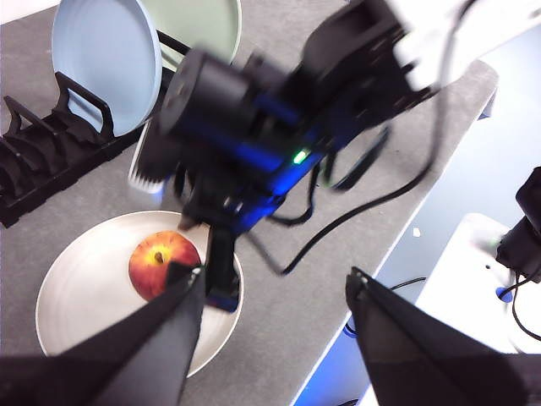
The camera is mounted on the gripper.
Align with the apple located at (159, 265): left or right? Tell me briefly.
From what I can see, left.
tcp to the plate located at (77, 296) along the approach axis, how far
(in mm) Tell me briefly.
229 millimeters more.
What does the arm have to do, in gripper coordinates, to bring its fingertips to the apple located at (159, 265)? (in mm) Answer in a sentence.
Go 113 millimeters left, 114 millimeters down and 213 millimeters forward.
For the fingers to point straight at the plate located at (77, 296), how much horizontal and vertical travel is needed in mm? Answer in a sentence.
Shift it 208 millimeters left and 160 millimeters down.
